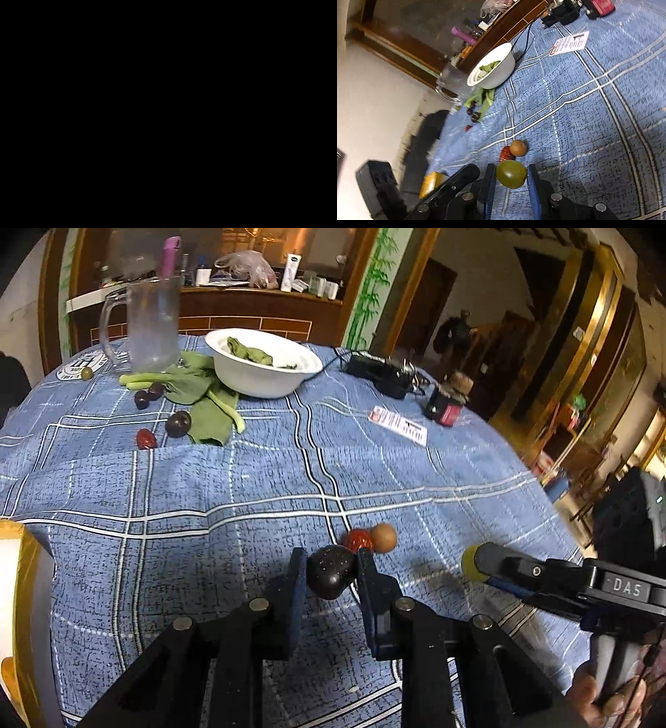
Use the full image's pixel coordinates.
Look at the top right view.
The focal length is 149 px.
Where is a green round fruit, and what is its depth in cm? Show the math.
Location: (511, 173)
Endpoints: (505, 186), (517, 161)
Span in the image = √((517 − 505)² + (186 − 161)²) = 28 px
True span ≈ 2.3 cm
Depth = focal length × true span ÷ span in the image = 149 × 2.3 ÷ 28 = 12.2 cm
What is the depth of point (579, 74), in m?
0.173
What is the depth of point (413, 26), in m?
0.944
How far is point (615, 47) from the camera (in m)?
0.135
